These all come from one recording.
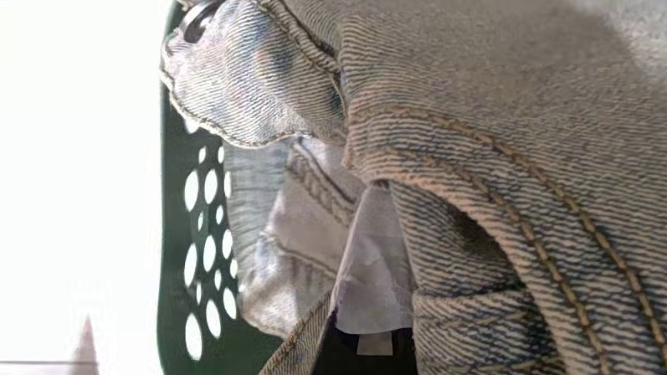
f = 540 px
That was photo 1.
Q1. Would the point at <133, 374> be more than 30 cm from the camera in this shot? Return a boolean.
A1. true

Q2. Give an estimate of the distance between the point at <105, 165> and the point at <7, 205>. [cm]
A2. roughly 10.3 cm

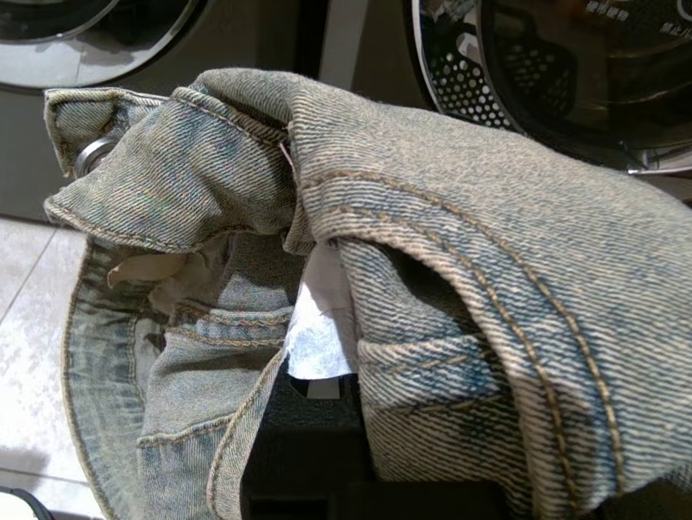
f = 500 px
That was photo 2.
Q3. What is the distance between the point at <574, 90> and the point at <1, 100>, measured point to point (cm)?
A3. roughly 68.8 cm

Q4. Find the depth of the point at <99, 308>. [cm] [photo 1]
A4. roughly 57.2 cm

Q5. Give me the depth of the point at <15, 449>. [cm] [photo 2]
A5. roughly 63.2 cm

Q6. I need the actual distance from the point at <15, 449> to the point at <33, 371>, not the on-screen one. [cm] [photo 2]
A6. roughly 10.7 cm

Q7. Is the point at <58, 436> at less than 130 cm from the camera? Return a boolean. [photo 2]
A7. true

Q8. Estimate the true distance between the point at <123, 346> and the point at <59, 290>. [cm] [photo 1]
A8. roughly 8.5 cm

